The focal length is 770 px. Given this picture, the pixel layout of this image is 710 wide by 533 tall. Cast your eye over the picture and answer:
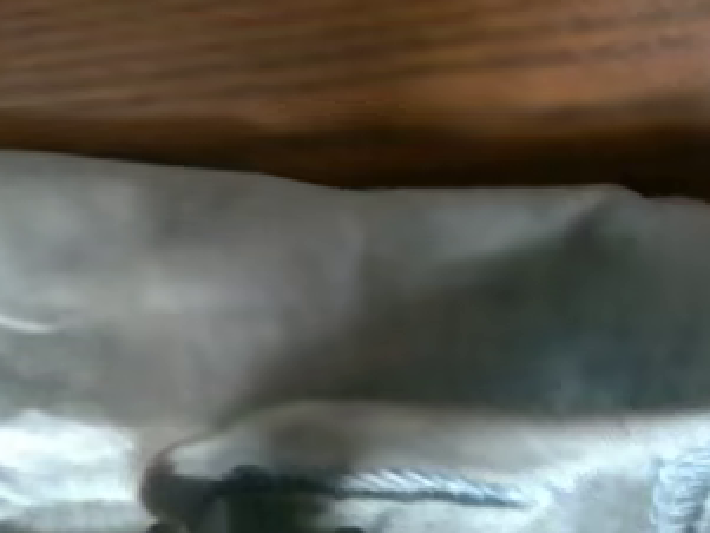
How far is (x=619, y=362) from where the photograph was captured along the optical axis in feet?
0.301

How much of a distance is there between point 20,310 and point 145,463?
0.096 feet

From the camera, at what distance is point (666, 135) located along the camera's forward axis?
9.1 cm

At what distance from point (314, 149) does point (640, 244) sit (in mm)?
40

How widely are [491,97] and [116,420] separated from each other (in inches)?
2.63

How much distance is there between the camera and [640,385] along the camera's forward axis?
0.300ft

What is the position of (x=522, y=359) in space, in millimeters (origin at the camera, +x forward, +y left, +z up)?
(94, -19, -11)

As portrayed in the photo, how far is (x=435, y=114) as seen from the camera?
0.095 metres

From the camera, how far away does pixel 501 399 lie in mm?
95

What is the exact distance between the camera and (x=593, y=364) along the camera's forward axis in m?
0.092

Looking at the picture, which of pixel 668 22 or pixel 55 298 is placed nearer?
pixel 668 22

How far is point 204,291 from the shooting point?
0.100 meters

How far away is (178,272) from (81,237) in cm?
1.5

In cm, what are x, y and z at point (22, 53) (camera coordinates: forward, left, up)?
(10.3, 4.7, 3.0)

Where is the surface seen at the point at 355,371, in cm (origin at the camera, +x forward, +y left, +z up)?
(9.8, 0.0, -1.3)

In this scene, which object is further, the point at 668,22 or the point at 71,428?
the point at 71,428

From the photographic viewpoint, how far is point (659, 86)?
8.9cm

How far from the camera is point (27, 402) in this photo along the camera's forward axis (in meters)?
0.109

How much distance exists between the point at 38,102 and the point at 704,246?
87 millimetres
